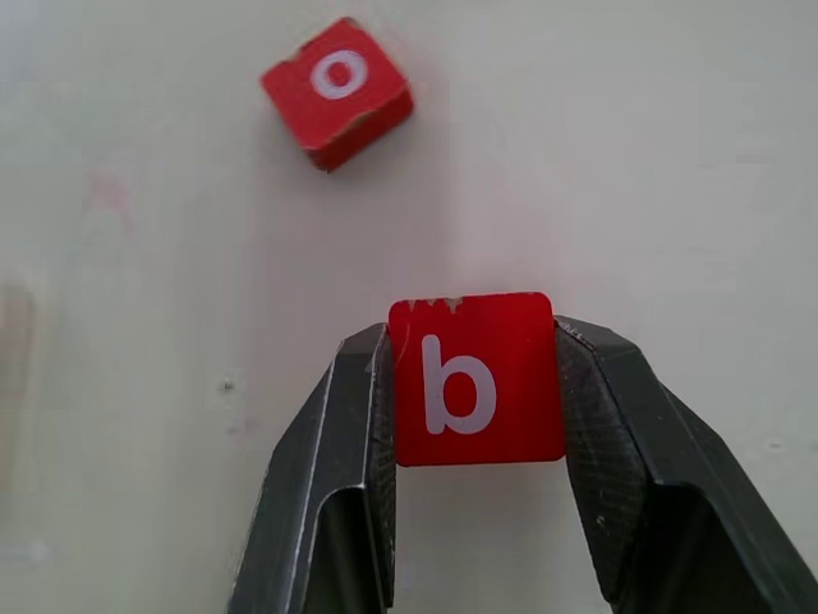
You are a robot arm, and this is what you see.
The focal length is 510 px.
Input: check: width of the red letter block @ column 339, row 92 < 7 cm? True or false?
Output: true
